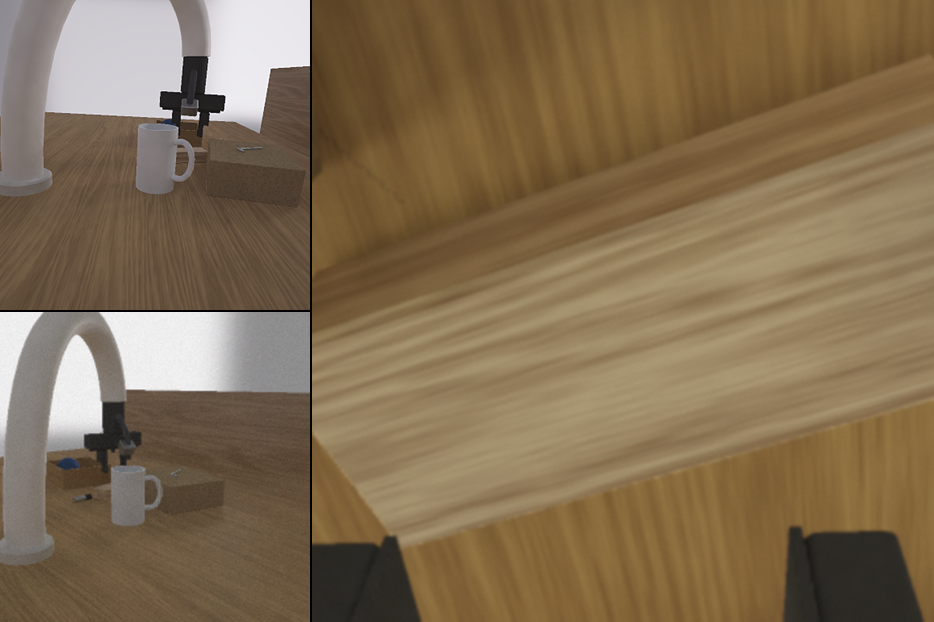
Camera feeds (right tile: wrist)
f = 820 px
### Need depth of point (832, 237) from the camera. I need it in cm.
10.4 cm

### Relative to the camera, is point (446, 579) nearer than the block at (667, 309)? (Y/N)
N

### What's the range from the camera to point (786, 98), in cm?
12.2 cm

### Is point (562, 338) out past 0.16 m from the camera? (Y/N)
N

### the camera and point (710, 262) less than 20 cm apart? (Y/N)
Y

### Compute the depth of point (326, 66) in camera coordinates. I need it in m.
0.124 m

